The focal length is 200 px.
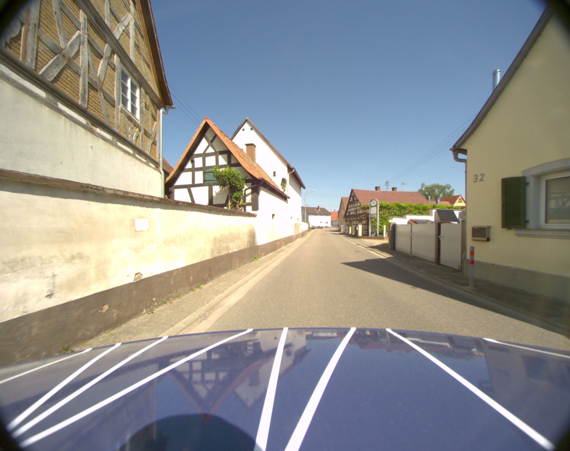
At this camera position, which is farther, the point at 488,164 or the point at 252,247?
the point at 252,247

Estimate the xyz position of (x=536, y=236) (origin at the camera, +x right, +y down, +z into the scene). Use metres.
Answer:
(5.37, 0.19, 4.29)

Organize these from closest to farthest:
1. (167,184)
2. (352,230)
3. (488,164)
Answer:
(488,164) < (167,184) < (352,230)

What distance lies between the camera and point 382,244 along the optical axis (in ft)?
45.6

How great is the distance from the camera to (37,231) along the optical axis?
206cm

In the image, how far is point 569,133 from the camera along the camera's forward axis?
151 inches

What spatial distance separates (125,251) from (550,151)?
8034mm

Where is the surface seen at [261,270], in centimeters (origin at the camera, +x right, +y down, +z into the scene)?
(-90, 155, 723)

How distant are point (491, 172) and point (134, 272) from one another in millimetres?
8100

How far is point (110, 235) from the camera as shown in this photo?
277 centimetres

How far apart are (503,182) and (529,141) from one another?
0.91 metres

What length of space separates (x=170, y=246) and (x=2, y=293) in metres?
2.07

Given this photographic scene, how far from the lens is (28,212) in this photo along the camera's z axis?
6.58 feet

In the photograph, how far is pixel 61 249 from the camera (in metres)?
2.24

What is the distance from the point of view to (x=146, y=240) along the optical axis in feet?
10.9

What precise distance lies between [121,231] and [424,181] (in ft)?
299

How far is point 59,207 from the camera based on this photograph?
2243mm

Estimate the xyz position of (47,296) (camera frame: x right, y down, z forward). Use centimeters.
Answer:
(-251, 72, 210)

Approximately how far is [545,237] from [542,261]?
500mm

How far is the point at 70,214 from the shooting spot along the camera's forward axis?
7.65 ft

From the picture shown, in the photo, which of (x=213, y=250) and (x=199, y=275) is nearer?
(x=199, y=275)

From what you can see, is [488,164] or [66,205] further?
[488,164]

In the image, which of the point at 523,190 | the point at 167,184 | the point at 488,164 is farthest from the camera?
the point at 167,184
